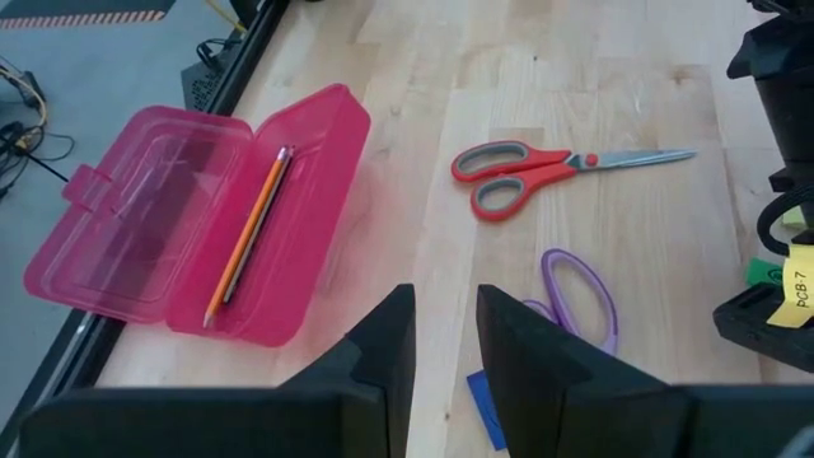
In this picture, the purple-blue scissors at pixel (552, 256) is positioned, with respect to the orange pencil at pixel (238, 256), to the right.
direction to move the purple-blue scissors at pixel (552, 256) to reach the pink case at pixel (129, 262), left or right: left
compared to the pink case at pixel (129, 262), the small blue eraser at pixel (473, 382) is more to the right in this shot.
